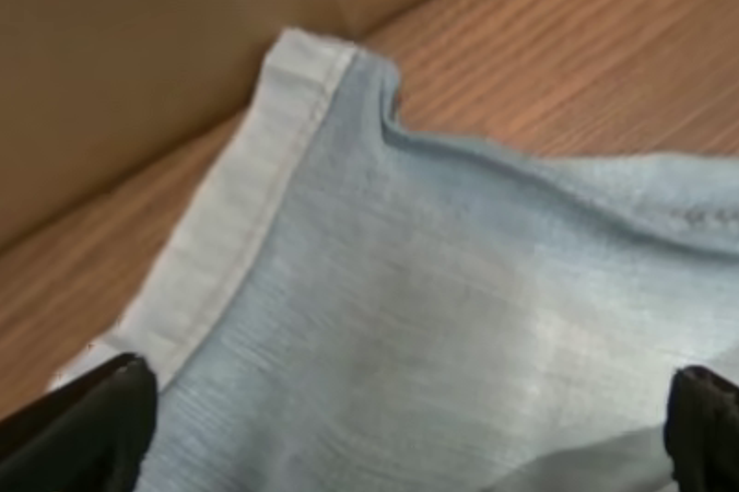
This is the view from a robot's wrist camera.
Which way should I jog the tool to line it up with the pale leg hem at pixel 238,194, left or right?
left
Along the gripper's forward direction, how far do the fingertips have left to the pale leg hem at pixel 238,194 (millimetres)? Leave out the unit.
157
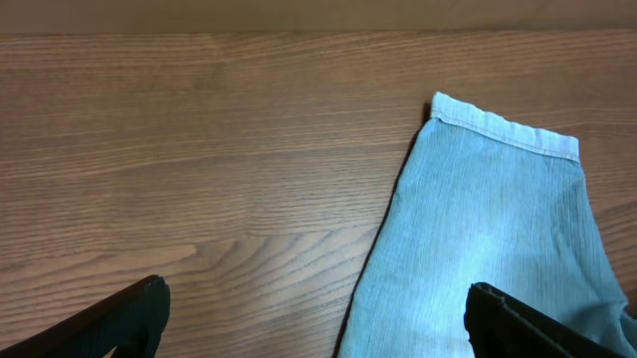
Which way should I jog the tool to line it up with the leg hem at pixel 503,125, left or right?
right
Along the gripper's forward direction, how far do the fingertips have left to the leg hem at pixel 503,125 (millimetres)? Leave out the unit.
312
